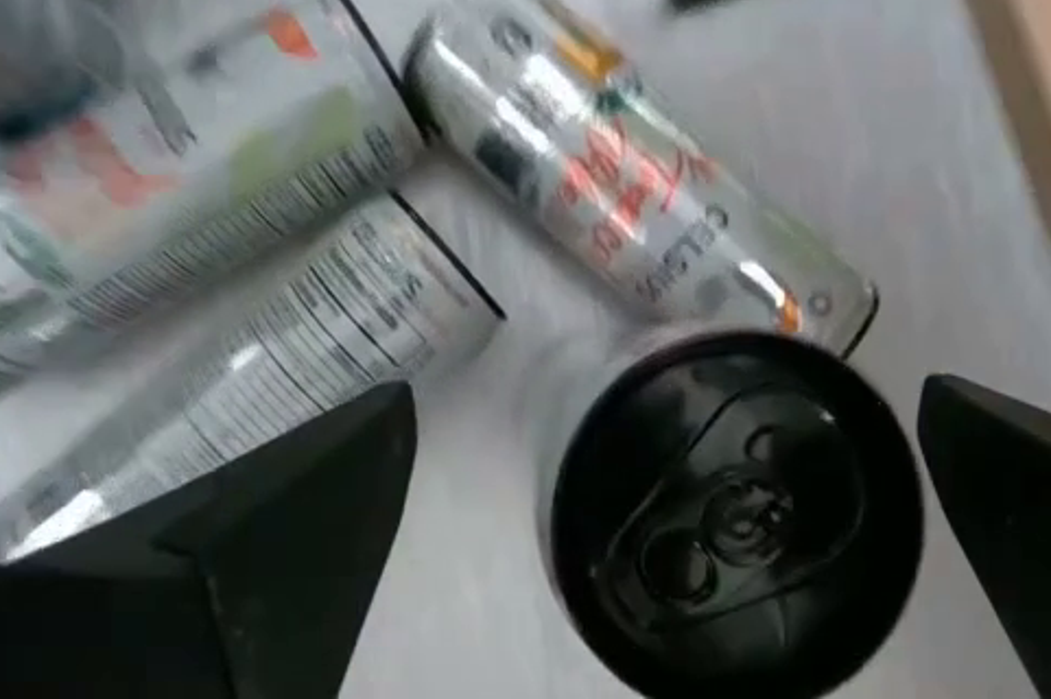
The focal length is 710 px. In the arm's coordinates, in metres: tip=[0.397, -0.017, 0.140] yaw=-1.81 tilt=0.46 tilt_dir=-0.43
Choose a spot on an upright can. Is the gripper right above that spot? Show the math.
Upright can: at (733, 501)
Spot straight below the gripper: (665, 422)
Gap right in the image ≈ 0.008 m
Gap up in the image ≈ -0.011 m
Image right, in the arm's axes = (cos(yaw), sin(yaw)) = (cos(-1.81), sin(-1.81)) = (-0.237, -0.972)
Image up, in the arm's axes = (-sin(yaw), cos(yaw)) = (0.972, -0.237)
Move = gap right · image right + gap up · image up = 0.008 · (-0.237, -0.972) + (-0.011) · (0.972, -0.237) = (-0.013, -0.005) m
Goal = tip + move = (0.397, -0.017) + (-0.013, -0.005) = (0.384, -0.022) m
Length of the move = √((-0.013)² + (-0.005)²) = 0.014 m
Lined up (within 0.02 m)? 0.014 < 0.02, so yes
